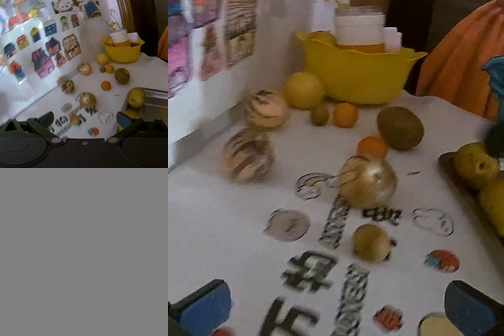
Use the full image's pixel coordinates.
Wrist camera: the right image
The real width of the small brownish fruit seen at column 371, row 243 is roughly 0.03m.
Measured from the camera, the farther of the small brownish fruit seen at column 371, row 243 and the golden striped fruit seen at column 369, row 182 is the golden striped fruit.
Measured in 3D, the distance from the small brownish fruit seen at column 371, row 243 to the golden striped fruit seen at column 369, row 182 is 0.06m.
